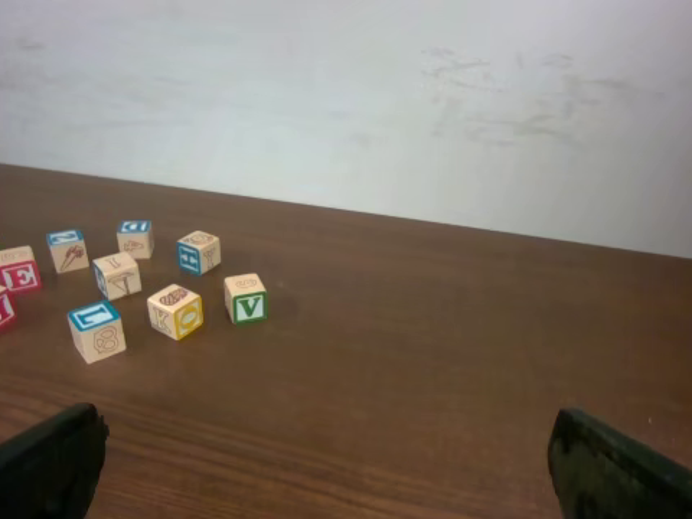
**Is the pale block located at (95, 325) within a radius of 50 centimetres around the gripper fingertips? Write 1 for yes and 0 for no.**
1

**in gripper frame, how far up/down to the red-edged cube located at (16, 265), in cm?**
In the gripper's own frame, the vertical correction needed to align with the red-edged cube located at (16, 265) is 10.6 centimetres down.

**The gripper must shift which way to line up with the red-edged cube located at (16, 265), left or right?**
The lateral correction needed for the red-edged cube located at (16, 265) is to the left.

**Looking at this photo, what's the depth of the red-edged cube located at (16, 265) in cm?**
From the lens, the red-edged cube located at (16, 265) is about 41.2 centimetres away.

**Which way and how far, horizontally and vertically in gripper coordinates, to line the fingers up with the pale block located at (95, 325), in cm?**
The alignment correction needed for the pale block located at (95, 325) in the gripper's frame is 16.9 centimetres left and 11.5 centimetres down.

